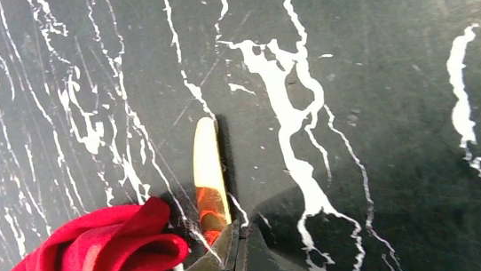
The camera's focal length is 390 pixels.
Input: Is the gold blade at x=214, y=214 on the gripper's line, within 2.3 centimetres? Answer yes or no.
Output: Yes.
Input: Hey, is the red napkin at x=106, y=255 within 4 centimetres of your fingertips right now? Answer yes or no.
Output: No.
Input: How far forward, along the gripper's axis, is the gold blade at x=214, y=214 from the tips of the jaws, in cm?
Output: 1.2 centimetres.
